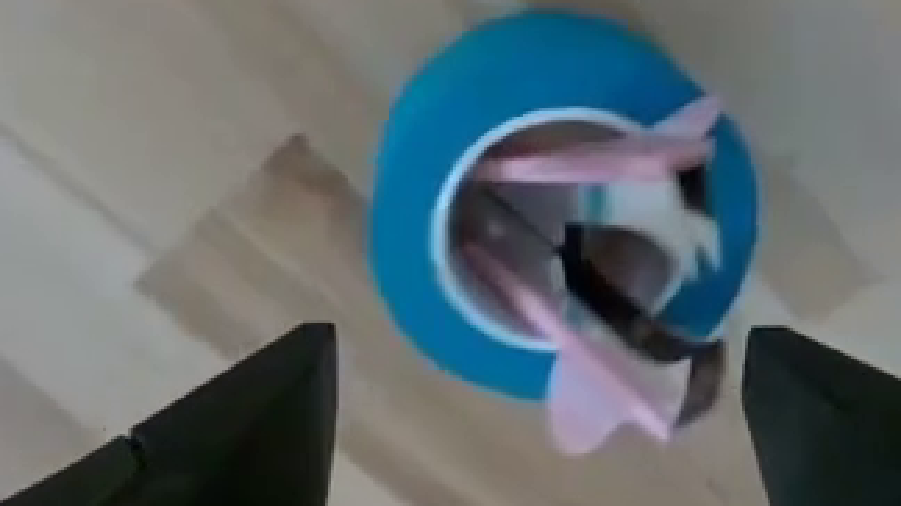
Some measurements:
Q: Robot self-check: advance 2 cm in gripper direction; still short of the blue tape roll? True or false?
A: True
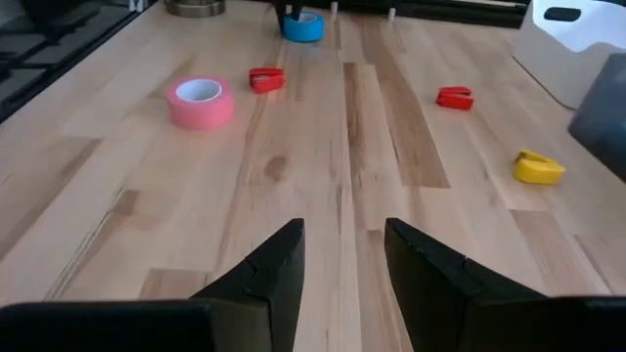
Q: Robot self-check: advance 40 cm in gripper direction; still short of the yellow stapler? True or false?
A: False
